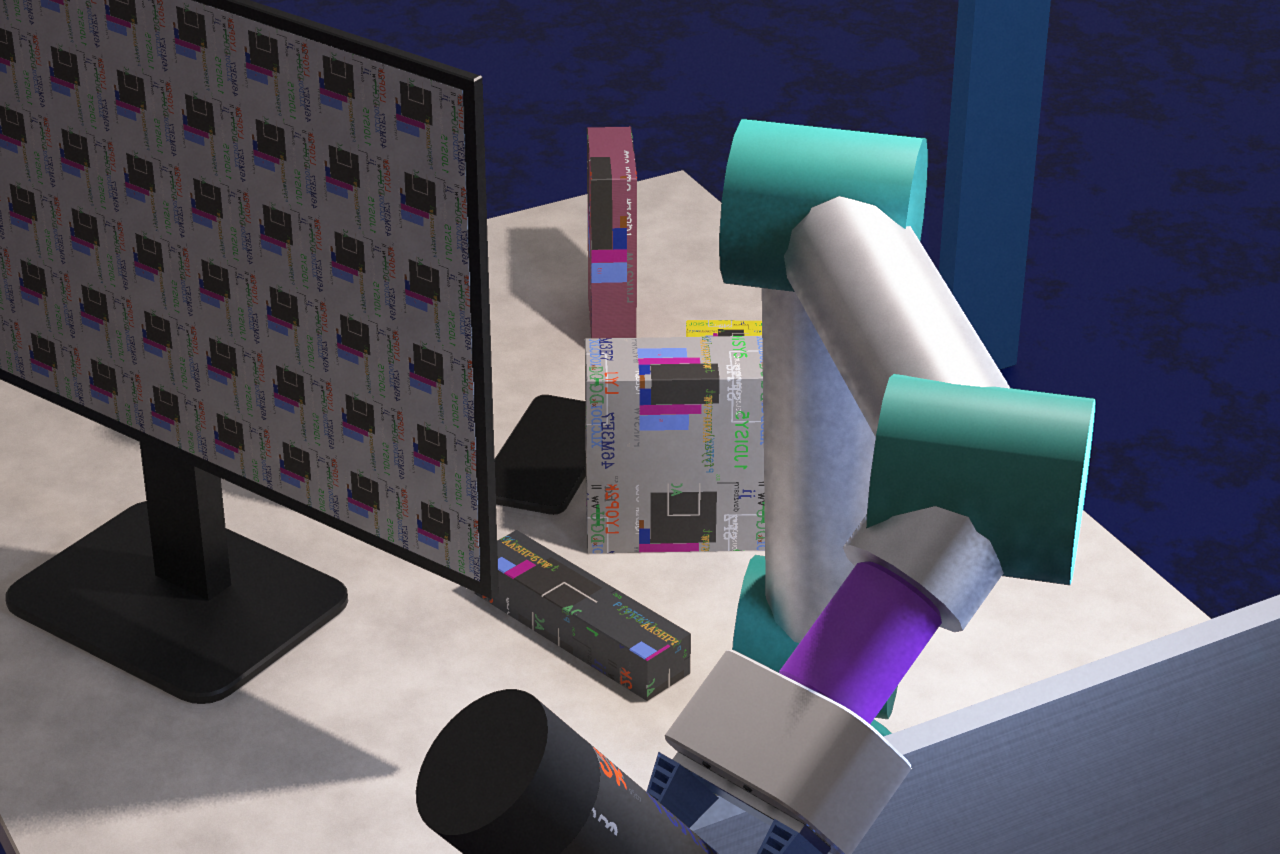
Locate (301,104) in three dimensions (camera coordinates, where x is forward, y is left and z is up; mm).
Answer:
(1681, 212, 202)

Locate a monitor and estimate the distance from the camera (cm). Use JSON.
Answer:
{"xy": [244, 313], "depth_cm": 181.0}

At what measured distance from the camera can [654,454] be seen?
2027 millimetres

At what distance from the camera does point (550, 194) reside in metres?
4.360

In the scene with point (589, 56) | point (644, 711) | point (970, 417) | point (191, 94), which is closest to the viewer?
point (970, 417)

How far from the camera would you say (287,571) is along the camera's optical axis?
2038 millimetres

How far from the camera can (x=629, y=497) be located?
2.047 meters

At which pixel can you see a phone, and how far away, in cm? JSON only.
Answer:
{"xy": [543, 457], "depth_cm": 217.3}

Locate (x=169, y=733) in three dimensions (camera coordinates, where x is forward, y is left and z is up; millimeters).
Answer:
(1893, 332, -217)

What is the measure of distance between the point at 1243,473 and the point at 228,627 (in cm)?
205.3

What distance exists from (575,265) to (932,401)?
114.7 centimetres

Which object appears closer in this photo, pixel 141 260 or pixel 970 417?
pixel 970 417

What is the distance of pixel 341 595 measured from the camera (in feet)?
6.605

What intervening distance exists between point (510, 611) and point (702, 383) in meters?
0.223

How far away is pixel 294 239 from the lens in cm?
174.4

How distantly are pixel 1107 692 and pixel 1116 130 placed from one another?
2.985 m

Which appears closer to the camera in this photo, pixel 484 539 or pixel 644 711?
pixel 484 539

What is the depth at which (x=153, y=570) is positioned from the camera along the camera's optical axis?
203.9cm

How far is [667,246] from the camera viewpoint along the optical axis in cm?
248.3
